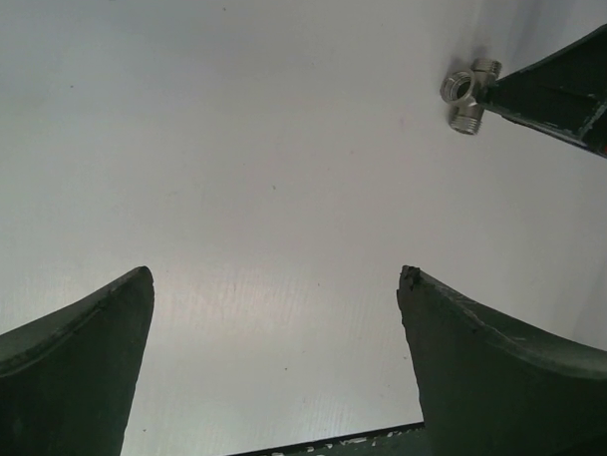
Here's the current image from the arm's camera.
[INFO] the surface at (40, 219) ↔ the surface at (540, 417) distance: 9.1 inches.
[INFO] proximity winner the surface at (530, 92) vs the surface at (401, 423): The surface at (530, 92).
[INFO] Euclidean distance the surface at (198, 201) to the surface at (163, 186): 0.9 inches.
[INFO] range to the surface at (198, 201): 10.0 inches.
[INFO] the surface at (40, 219) distance to camera: 8.5 inches.
[INFO] the surface at (540, 417) z distance from camera: 2.8 inches.
[INFO] distance the surface at (530, 92) to the surface at (401, 423): 11.4 inches.
